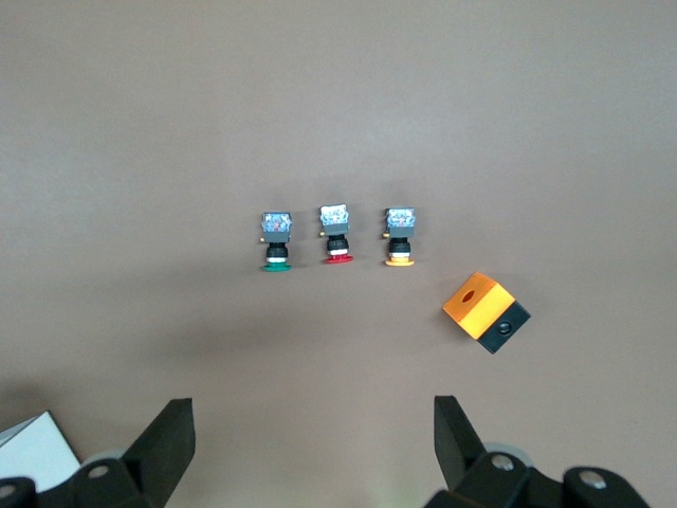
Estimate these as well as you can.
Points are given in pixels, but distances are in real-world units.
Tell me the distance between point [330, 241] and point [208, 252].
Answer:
about 16.9 centimeters
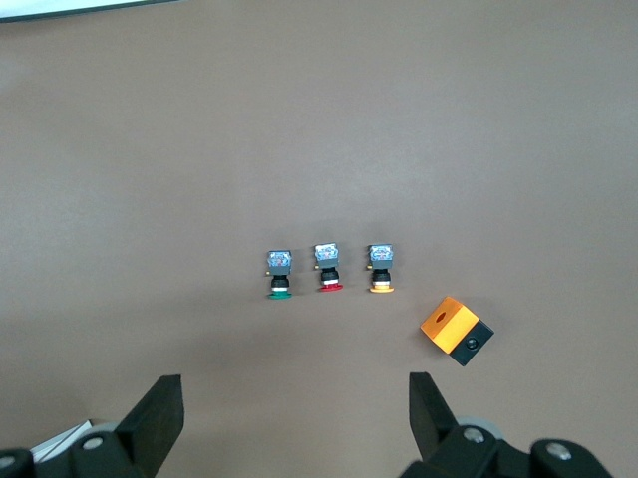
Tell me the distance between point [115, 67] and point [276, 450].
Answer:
about 69.7 centimeters
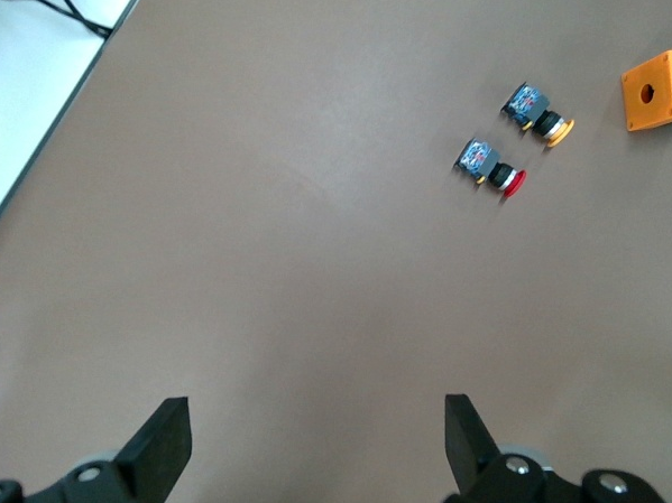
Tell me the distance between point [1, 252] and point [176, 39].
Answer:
about 32.7 centimeters
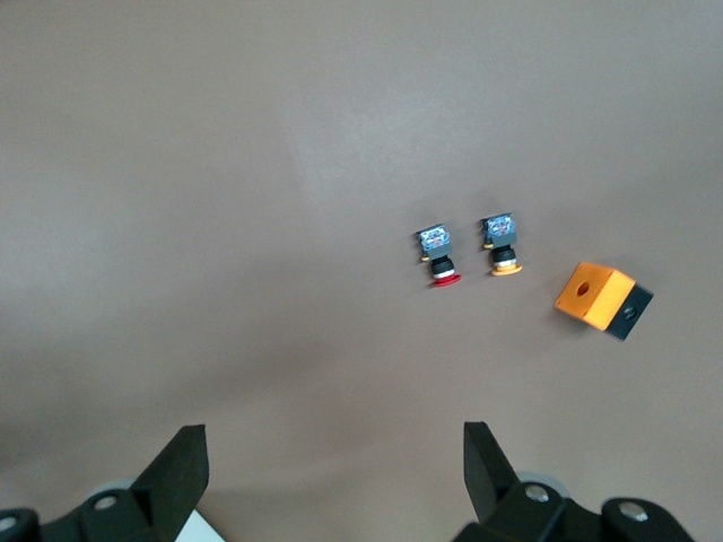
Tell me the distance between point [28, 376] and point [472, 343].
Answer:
about 59.3 centimeters
